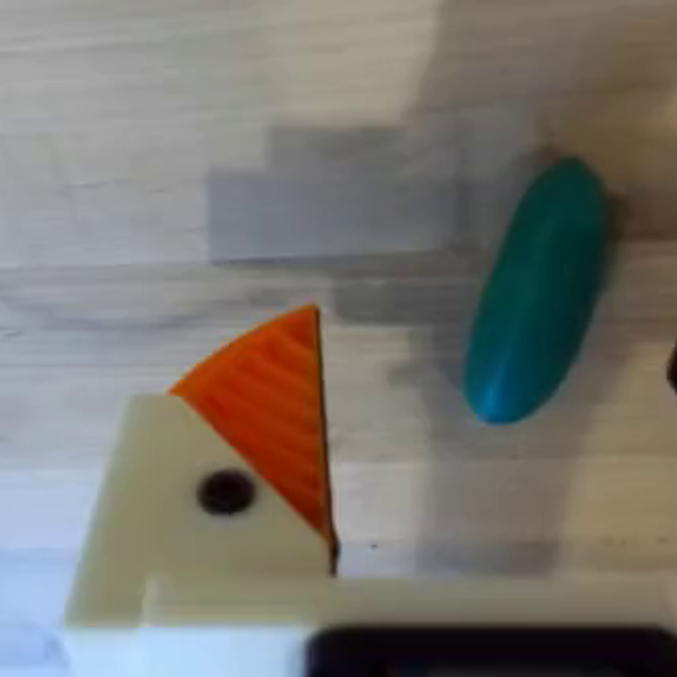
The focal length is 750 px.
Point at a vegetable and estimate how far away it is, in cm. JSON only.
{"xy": [539, 289], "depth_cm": 21.3}
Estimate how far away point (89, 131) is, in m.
0.23
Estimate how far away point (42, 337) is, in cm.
26.7
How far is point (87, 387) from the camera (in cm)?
27.8
